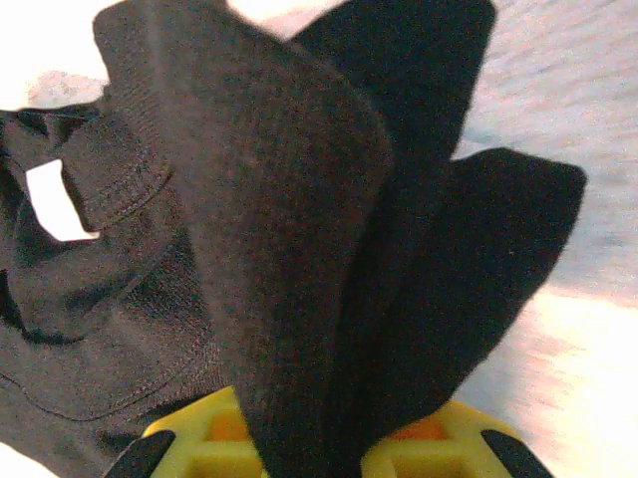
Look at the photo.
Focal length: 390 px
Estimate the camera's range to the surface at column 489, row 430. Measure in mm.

That's 62 mm.

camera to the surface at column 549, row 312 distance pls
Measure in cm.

That's 11.8 cm.

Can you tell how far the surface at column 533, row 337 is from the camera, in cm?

The surface at column 533, row 337 sits about 12.1 cm away.

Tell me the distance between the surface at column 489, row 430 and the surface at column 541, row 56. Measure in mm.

104 mm

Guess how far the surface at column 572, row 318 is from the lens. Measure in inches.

Its depth is about 4.6 in.

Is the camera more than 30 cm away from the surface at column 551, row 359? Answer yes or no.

No.

